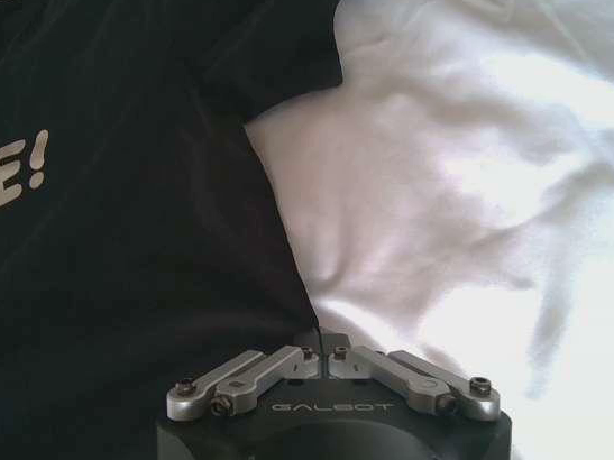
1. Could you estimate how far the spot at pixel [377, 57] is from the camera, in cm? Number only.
26.4
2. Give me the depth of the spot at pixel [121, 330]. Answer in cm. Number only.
25.0
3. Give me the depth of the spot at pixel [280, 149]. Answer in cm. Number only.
26.5
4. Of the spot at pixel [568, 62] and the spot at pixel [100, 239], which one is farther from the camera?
spot at pixel [100, 239]
